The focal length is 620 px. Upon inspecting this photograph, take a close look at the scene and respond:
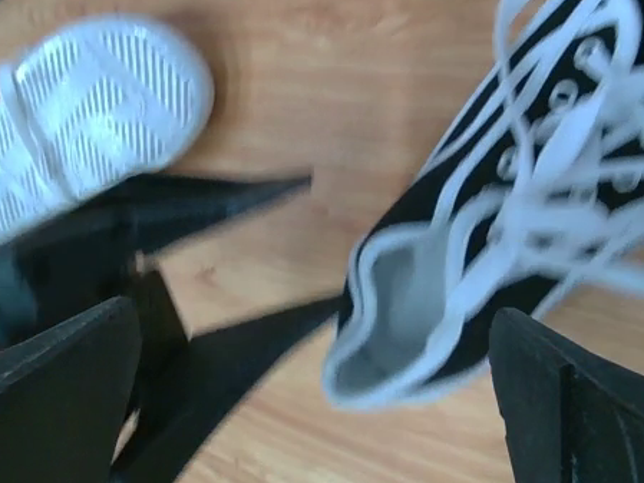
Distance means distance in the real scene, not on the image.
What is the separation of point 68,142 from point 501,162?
27.9 cm

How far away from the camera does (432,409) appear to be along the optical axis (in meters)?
0.318

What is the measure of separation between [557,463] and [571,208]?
0.364 ft

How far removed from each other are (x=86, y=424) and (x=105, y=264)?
91 millimetres

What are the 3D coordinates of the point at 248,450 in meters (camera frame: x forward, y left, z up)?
(0.416, 0.049, -0.141)

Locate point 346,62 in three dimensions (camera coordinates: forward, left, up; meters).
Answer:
(0.312, -0.013, 0.091)

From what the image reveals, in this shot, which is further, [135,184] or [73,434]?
[135,184]

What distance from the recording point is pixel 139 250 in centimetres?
20.9

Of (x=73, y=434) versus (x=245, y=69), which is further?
(x=245, y=69)

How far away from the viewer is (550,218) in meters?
0.192

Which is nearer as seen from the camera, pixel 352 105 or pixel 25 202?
pixel 352 105

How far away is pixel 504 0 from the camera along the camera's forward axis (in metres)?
0.258

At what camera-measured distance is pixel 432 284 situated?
21.4cm

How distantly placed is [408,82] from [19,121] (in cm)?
24.0

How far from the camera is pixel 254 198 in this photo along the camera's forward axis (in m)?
0.232

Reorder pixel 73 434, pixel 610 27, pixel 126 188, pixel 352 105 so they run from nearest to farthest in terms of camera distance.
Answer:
pixel 73 434 → pixel 610 27 → pixel 126 188 → pixel 352 105

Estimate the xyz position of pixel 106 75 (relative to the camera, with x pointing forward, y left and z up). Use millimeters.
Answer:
(354, 123, 95)

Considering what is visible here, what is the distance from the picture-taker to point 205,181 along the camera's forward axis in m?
0.257

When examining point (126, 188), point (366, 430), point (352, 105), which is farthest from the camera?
point (366, 430)

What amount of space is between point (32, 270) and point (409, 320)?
0.407 ft

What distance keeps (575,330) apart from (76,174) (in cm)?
29.9

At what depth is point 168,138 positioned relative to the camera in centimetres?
35.9

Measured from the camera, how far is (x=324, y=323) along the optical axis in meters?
0.254
